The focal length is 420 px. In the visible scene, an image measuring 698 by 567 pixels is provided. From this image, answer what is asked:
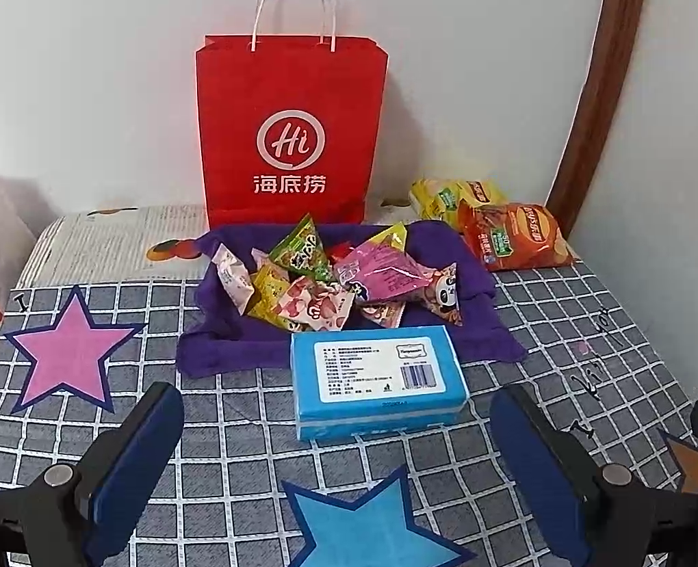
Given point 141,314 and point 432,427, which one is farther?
point 141,314

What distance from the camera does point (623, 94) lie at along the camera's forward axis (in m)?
0.61

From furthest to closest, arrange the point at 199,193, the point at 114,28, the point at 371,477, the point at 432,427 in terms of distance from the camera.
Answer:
the point at 199,193 > the point at 114,28 > the point at 432,427 > the point at 371,477

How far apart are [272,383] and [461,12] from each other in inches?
23.16

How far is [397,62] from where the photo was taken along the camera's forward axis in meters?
0.57

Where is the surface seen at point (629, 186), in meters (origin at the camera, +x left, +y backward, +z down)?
(-0.532, -0.652, -0.179)

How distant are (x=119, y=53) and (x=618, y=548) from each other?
0.66 m

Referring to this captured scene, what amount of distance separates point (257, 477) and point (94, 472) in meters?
0.30

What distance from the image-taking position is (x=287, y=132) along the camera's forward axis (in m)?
0.49

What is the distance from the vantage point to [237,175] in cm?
51.8

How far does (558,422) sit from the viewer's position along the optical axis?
408 mm

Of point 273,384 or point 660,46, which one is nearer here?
point 273,384

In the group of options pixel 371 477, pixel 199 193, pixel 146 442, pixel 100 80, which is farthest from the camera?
pixel 199 193

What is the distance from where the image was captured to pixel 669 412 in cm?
41.5

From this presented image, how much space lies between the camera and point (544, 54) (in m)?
0.60

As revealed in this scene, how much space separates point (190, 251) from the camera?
0.56 m

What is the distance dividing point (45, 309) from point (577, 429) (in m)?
0.65

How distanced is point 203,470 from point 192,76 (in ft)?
1.65

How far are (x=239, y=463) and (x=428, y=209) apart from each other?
46.9cm

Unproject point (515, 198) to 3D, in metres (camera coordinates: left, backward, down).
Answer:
(-0.347, -0.814, -0.174)

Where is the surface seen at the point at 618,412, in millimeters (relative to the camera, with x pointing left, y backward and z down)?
(-327, -416, 158)

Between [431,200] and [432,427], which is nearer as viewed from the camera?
[432,427]

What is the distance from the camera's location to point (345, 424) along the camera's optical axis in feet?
1.18
